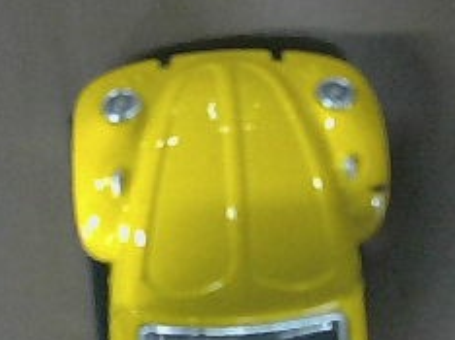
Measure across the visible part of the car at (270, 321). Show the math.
Real size ~ 3.9 cm
Edges: (107, 321), (368, 321)
Size in the image = 368 - 107 = 261 px
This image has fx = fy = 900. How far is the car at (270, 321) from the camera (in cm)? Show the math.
Distance from the camera = focal length * real size / size in the image = 900 * 3.9 / 261 = 13.4 cm
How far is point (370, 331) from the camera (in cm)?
16.6
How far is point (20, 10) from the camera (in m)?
0.143
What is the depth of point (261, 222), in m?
0.132
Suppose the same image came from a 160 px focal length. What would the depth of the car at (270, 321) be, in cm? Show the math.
Distance from the camera = focal length * real size / size in the image = 160 * 3.9 / 261 = 2.4 cm
